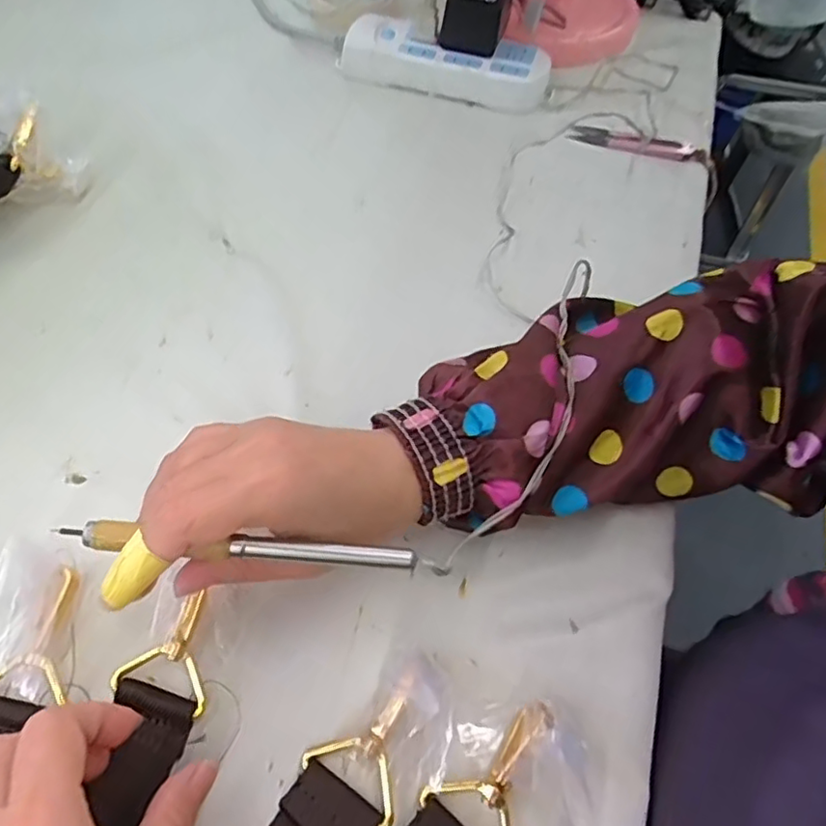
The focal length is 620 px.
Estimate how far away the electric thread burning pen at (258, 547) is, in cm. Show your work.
Opposite edges: (58, 533), (417, 556)
Physical size across the view ≈ 13.8 cm
Size in pixels = √((417 - 58)² + (556 - 533)²) = 360 px
Distance from the camera = focal length × physical size / size in pixels = 620 × 13.8 / 360 = 23.8 cm
